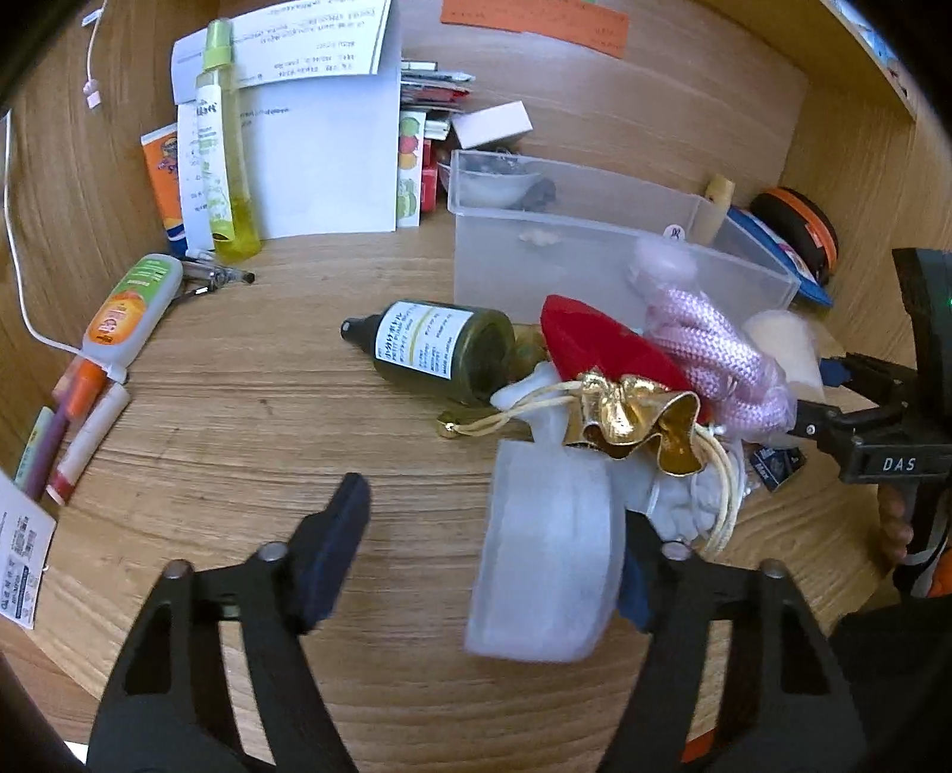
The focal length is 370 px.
### Width of the dark green bottle at pixel (444, 350) please.
A) 6.3cm
B) 3.7cm
B

### Could you figure out which of the yellow spray bottle at pixel (223, 218) and the dark green bottle at pixel (444, 350) is farther away?
A) the dark green bottle
B) the yellow spray bottle
B

### Tell me how far into the scene the red cloth at pixel (583, 339) sits, measured from the camera.
A) 12.4cm
B) 17.5cm
A

